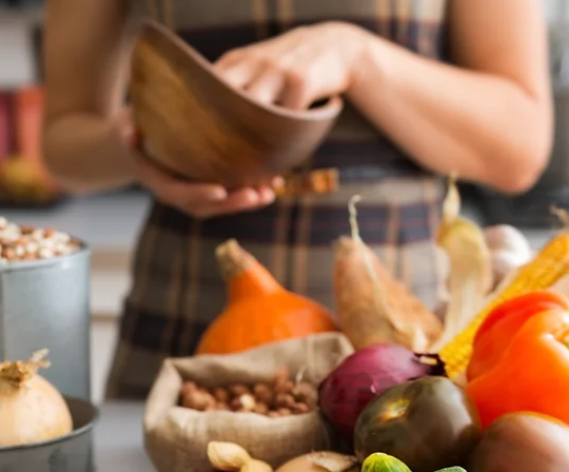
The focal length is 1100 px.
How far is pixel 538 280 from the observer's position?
0.80 m

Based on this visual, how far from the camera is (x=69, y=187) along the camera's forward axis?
1369 mm

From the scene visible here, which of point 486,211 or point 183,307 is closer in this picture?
point 183,307

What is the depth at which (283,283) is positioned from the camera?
1237 millimetres

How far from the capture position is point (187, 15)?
1240 millimetres

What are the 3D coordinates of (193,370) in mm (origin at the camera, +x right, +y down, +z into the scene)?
(-66, 98, 799)

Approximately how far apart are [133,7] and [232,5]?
19 cm

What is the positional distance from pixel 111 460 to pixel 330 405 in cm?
27

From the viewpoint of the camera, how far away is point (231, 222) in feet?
4.06

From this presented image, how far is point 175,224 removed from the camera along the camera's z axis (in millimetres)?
1266

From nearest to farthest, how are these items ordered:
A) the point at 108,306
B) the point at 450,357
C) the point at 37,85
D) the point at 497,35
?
the point at 450,357 → the point at 497,35 → the point at 108,306 → the point at 37,85

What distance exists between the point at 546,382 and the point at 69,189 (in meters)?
0.89

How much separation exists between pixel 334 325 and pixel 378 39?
1.22 ft

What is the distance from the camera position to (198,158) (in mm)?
847

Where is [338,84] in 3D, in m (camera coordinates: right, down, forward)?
(0.05, -0.14, 1.04)

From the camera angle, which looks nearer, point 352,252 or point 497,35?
point 352,252

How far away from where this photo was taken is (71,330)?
82 centimetres

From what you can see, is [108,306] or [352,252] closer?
[352,252]

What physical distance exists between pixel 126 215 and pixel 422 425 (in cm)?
192

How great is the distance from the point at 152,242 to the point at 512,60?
448 millimetres

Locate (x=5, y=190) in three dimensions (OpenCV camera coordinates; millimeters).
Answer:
(-636, -106, 2498)

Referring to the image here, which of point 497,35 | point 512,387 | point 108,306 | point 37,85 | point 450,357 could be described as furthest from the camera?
point 37,85

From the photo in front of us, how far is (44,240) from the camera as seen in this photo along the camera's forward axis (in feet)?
2.69
